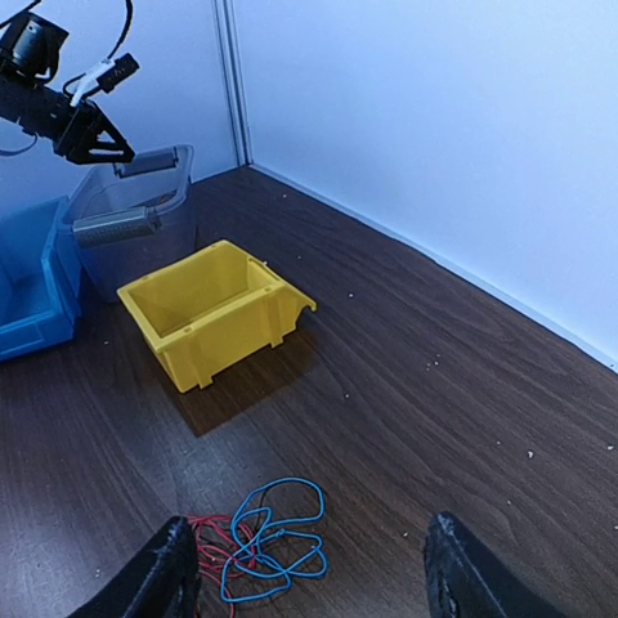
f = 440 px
Question: Turning the photo upside down by spinning it 180 degrees, on which side would the grey bin located at column 131, row 218 appear, right or left?
A. right B. left
Answer: A

Question: For someone looking through this camera's viewfinder, is the grey bin located at column 131, row 218 on their right or left?
A. left B. right
Answer: A

